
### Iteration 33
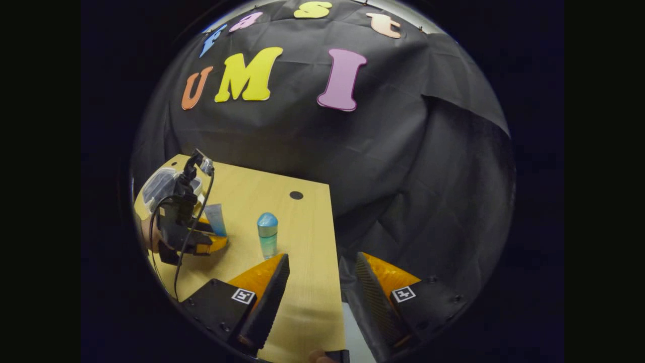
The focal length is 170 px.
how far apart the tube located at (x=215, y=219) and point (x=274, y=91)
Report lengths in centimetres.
65.4 centimetres
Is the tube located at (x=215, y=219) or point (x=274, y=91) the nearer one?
the tube located at (x=215, y=219)

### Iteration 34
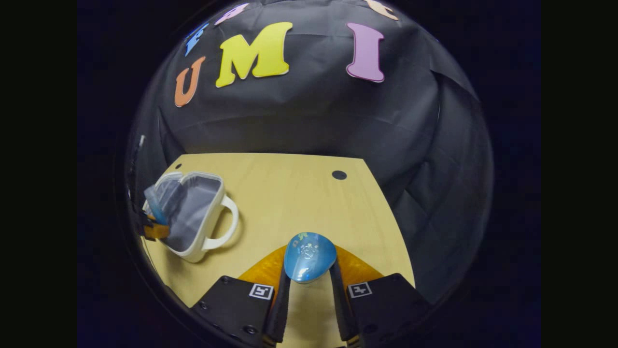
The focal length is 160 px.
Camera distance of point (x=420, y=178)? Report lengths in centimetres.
79.4 centimetres

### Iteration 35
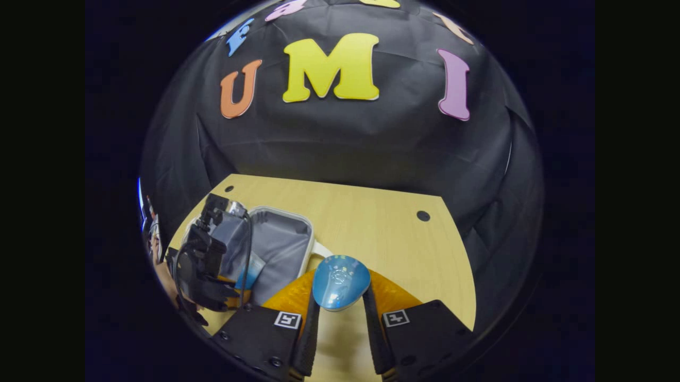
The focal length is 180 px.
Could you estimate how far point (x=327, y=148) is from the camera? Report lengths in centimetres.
63.5 centimetres

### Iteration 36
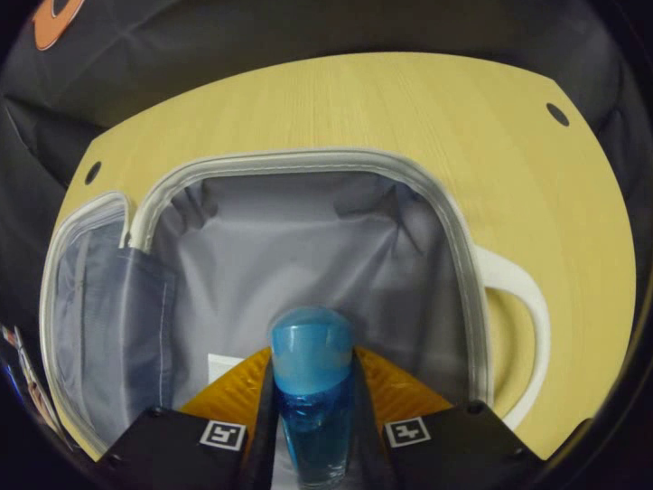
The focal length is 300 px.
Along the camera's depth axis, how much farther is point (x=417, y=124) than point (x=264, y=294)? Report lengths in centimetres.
9.6 centimetres
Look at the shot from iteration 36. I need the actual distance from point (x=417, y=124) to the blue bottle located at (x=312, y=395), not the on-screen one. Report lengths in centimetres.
33.2 centimetres
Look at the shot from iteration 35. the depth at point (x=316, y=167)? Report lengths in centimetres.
69.9 centimetres
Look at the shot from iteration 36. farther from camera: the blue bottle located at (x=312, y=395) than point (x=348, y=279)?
no
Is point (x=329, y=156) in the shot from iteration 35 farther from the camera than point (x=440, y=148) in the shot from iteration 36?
yes
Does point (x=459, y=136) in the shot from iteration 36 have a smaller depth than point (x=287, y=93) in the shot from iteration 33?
yes
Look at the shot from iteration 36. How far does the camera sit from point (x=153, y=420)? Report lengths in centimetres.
6.0 centimetres
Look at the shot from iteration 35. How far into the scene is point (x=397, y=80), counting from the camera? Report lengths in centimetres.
41.3 centimetres
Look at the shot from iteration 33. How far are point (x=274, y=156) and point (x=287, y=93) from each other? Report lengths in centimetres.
36.1 centimetres
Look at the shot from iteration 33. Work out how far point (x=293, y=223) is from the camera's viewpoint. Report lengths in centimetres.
57.2 centimetres
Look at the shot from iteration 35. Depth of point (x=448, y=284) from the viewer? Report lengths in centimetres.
34.3 centimetres
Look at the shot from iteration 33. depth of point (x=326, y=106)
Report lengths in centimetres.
63.5 centimetres
